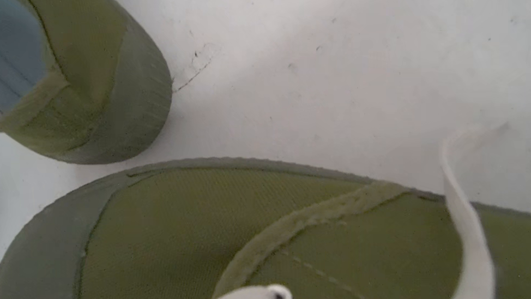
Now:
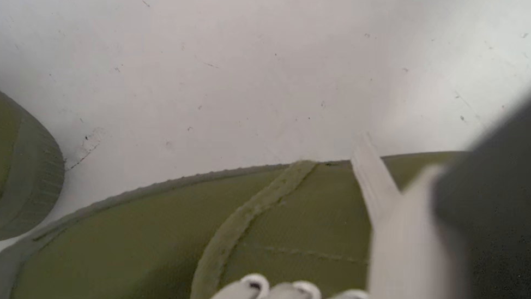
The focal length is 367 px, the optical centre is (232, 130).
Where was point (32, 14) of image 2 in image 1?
out of view
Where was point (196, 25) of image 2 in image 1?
out of view
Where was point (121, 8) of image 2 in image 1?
out of view
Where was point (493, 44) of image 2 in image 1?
out of view
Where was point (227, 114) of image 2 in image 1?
[381, 29]
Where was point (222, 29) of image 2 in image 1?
out of view
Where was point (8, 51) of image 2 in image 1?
out of view
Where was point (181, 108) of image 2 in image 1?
[317, 20]
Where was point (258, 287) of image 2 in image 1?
on the gripper
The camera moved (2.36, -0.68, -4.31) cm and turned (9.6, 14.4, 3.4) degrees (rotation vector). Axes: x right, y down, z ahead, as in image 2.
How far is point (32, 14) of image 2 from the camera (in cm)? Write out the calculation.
In image 1: out of view, so can't triangulate
Depth ≈ 23.2 cm
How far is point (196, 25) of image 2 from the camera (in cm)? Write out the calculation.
In image 1: out of view, so can't triangulate
Depth ≈ 23.2 cm
